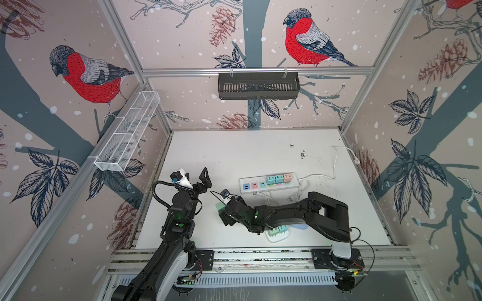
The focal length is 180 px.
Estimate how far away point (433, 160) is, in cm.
63.9
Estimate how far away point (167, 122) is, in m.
1.223
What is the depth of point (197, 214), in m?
0.740
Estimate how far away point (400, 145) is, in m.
0.776
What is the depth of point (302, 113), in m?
1.185
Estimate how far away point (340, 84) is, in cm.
103.2
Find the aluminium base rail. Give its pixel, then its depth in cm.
(242, 258), 76.5 cm
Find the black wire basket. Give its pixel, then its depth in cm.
(232, 86), 95.6 cm
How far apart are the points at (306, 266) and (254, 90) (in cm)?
89.3
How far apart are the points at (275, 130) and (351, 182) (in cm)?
55.0
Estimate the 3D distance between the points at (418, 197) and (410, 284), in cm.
33.8
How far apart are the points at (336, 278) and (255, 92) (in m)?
0.945
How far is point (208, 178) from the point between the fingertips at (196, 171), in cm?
8.1
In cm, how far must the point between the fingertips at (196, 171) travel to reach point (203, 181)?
10.0
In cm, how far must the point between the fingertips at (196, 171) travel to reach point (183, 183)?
10.8
